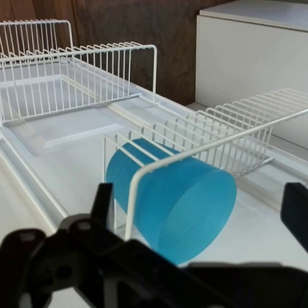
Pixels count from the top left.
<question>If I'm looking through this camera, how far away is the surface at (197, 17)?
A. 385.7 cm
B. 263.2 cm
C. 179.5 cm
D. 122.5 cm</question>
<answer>D</answer>
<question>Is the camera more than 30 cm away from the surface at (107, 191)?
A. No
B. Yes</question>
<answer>A</answer>
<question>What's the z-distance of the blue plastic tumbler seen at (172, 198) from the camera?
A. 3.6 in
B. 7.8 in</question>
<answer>B</answer>
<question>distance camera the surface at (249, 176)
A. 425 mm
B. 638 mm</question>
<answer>A</answer>
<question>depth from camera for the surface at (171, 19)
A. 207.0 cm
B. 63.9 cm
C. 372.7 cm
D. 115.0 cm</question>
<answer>D</answer>
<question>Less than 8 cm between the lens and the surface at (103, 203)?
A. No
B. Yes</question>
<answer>A</answer>
